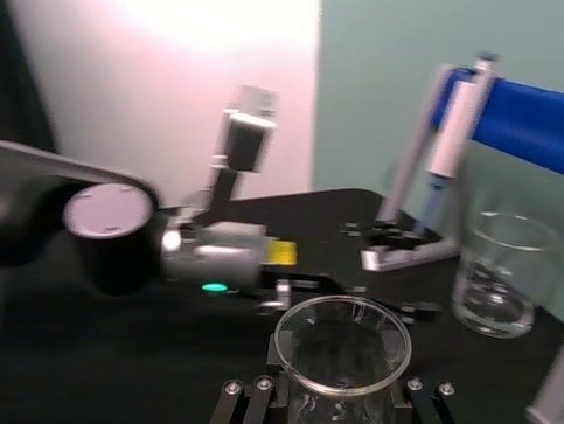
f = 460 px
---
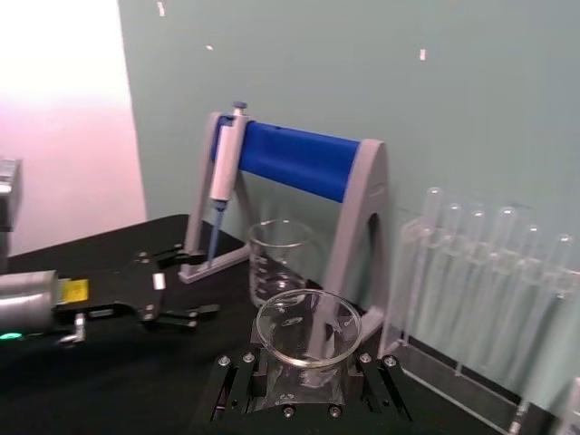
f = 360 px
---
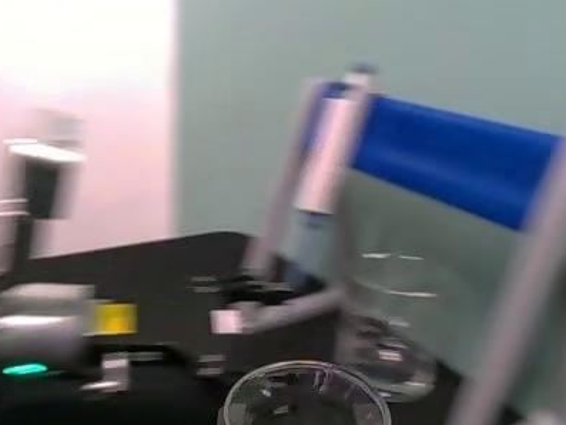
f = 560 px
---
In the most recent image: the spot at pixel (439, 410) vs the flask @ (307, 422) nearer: flask @ (307, 422)
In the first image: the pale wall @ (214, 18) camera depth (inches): 37
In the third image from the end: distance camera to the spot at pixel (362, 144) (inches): 36
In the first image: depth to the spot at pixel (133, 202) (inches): 14
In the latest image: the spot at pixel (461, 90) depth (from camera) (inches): 21
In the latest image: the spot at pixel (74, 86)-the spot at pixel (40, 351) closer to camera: spot at pixel (40, 351)
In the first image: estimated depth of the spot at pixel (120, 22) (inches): 36
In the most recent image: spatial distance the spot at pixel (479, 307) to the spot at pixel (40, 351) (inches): 16
